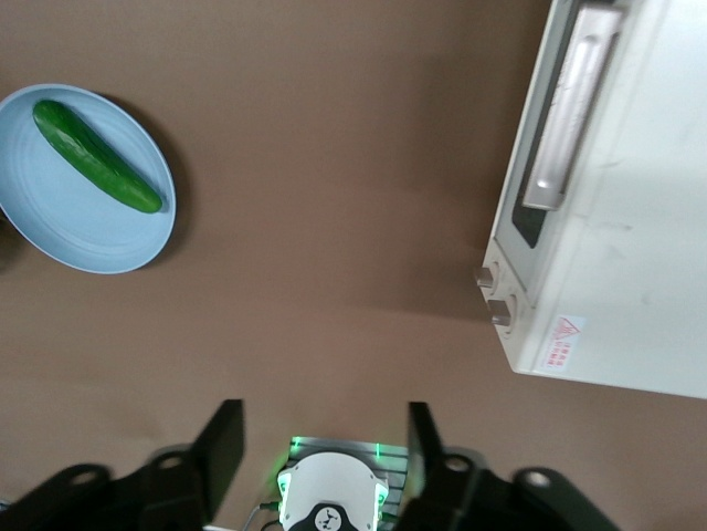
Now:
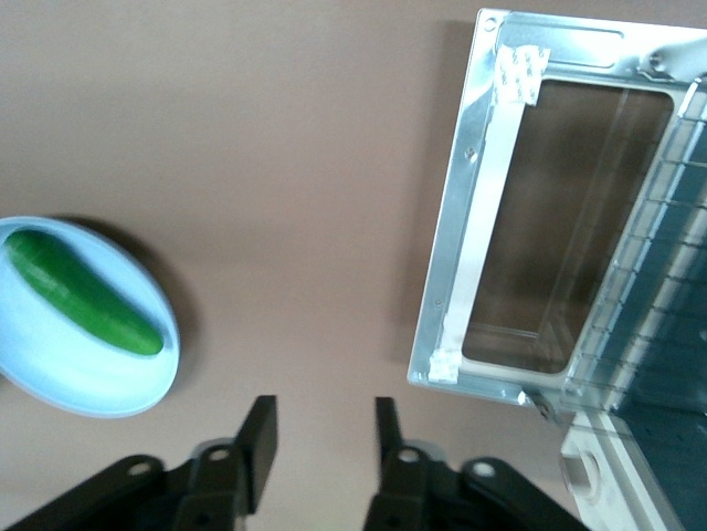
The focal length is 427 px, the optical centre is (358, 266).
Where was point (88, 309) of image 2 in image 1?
[101, 165]
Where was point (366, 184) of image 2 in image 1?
[325, 59]
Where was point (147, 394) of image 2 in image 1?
[145, 253]
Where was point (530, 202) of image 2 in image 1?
[447, 73]
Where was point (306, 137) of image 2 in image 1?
[279, 20]
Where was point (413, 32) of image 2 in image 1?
out of view
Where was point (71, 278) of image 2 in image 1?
[87, 139]
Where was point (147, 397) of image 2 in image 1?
[145, 255]
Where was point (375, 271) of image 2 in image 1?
[333, 135]
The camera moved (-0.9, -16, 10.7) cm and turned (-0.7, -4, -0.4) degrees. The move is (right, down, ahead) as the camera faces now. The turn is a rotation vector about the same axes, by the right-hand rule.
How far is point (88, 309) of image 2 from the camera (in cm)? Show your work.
In image 1: (101, 165)
Lens distortion: small
Without the rotation = (101, 165) rotated by (0.7, 4, 0.4) degrees = (140, 162)
Disparity in y = 162 - 309 = -147 px
Pixels from centre = 162 - 266 = -104 px
Depth = (focal length · move down - pixels from centre · move ahead) / disparity = (427 · (-16) - (-104) · 10.7) / (-147) = (-6832 - (-1112.8)) / (-147) = -5719.2 / (-147) = 38.9 cm
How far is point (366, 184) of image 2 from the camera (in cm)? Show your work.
In image 1: (325, 59)
Lens distortion: small
Without the rotation = (325, 59) rotated by (0.7, 4, 0.4) degrees = (356, 53)
Disparity in y = 53 - 184 = -131 px
Pixels from centre = 53 - 266 = -213 px
Depth = (focal length · move down - pixels from centre · move ahead) / disparity = (427 · (-16) - (-213) · 10.7) / (-131) = (-6832 - (-2279.1)) / (-131) = -4552.9 / (-131) = 34.8 cm
